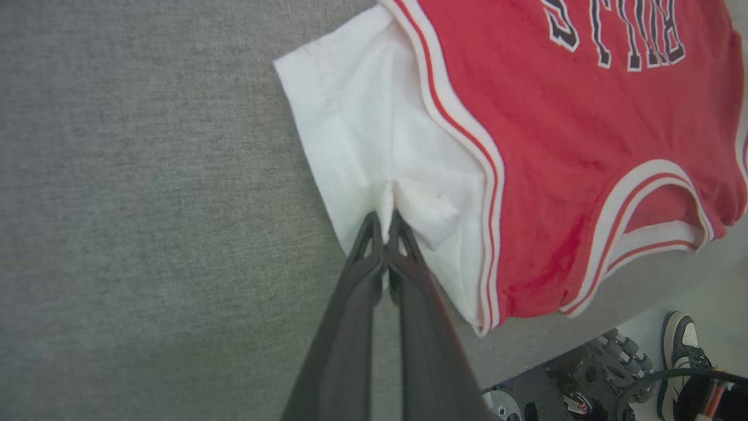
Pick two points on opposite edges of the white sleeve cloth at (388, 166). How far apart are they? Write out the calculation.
Real span ~ 14.6 cm
Endpoints: (318, 39), (479, 329)
Span in the image = sqrt((479 - 318)**2 + (329 - 39)**2) = 332 px
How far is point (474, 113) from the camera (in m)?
0.131
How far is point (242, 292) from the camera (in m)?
0.109
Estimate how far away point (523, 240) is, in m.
0.140
